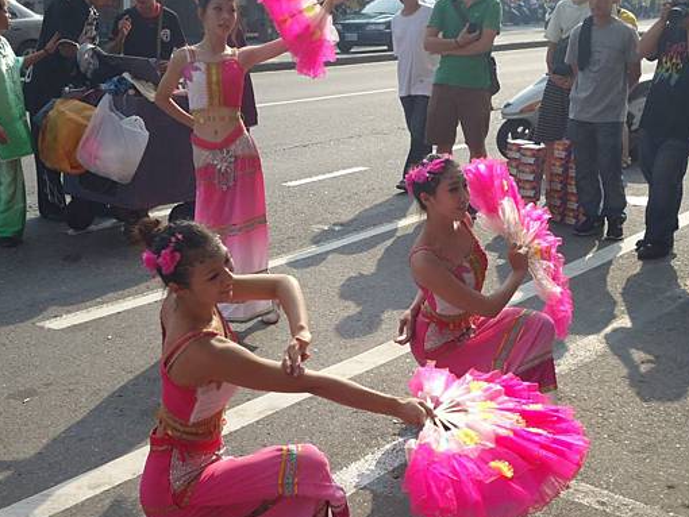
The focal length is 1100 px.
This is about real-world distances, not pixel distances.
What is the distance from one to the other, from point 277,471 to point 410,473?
1.28ft

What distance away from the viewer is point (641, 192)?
9.96 metres

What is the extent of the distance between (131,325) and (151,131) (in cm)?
200

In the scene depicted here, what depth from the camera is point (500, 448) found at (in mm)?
3266

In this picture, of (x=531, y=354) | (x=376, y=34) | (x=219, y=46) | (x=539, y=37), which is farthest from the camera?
(x=539, y=37)

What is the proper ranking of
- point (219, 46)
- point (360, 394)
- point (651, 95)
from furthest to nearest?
point (651, 95)
point (219, 46)
point (360, 394)

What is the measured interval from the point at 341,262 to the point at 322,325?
1392mm

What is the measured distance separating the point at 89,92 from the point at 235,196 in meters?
2.34

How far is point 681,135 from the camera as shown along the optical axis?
7441 millimetres

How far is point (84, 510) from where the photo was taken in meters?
4.13

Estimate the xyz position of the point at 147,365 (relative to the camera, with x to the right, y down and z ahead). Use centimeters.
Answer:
(-102, 55, 569)

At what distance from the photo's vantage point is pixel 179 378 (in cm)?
327

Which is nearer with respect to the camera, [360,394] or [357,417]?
[360,394]

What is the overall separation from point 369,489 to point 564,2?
654cm

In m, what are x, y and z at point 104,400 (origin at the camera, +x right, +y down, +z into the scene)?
(-1.14, 0.68, 5.24)

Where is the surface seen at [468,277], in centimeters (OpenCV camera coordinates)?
(49, 8, 439)

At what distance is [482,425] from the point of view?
3281mm

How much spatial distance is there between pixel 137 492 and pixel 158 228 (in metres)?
1.24

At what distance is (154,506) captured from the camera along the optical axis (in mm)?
3347

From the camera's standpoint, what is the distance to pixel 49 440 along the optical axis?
479 cm

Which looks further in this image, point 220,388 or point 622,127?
point 622,127

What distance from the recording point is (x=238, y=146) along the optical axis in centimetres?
610

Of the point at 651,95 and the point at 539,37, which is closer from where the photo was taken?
the point at 651,95
